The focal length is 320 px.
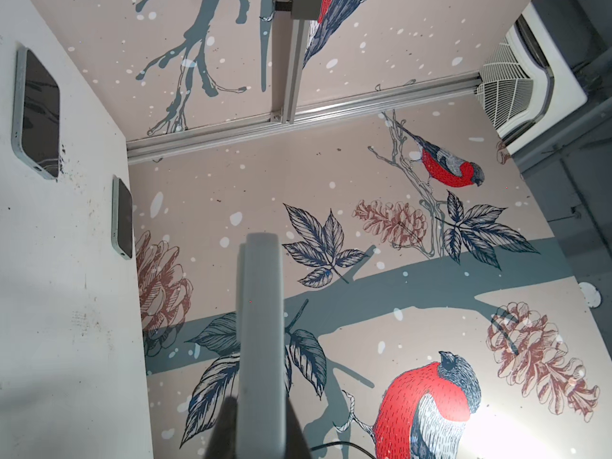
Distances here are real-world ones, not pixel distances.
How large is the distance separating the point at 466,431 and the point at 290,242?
49.5cm

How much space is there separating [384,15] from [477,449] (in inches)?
32.49

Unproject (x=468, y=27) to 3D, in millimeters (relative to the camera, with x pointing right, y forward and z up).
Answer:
(355, 790, 425)

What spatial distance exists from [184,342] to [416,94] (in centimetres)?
83.1

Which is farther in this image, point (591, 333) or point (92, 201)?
point (591, 333)

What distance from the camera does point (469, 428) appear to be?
0.707m

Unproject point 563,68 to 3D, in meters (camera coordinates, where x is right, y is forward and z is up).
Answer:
(1.358, 1.981, 0.814)

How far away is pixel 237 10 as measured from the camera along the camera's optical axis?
556mm

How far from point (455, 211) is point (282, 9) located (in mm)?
598

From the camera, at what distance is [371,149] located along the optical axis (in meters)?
0.864

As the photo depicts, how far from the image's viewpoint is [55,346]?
1.089 feet

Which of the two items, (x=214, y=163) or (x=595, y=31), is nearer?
(x=214, y=163)

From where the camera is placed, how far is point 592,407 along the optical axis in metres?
0.749

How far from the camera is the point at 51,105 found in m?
0.388

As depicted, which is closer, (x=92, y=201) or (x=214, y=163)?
(x=92, y=201)

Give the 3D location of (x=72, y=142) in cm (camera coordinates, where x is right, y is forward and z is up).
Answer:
(-36.9, 45.5, 12.9)

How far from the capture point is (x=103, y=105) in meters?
0.632

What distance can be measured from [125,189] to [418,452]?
769 millimetres

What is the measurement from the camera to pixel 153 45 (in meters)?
0.556

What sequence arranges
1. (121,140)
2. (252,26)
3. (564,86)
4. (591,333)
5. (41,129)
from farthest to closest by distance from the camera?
(564,86) > (591,333) > (121,140) > (252,26) > (41,129)

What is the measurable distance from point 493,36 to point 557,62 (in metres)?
1.540

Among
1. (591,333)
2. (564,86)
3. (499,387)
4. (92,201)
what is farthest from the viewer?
(564,86)

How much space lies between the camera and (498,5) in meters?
0.760
